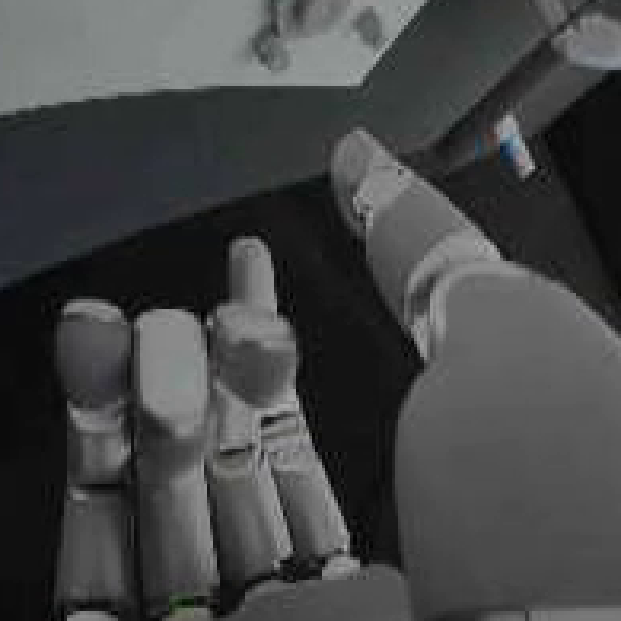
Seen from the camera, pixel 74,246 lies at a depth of 30 centimetres.
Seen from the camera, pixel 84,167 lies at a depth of 25 centimetres.
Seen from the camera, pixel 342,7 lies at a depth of 24 centimetres.
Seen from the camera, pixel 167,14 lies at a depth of 19 centimetres.
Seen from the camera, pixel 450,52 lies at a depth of 46 centimetres.
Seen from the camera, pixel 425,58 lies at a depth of 44 centimetres.
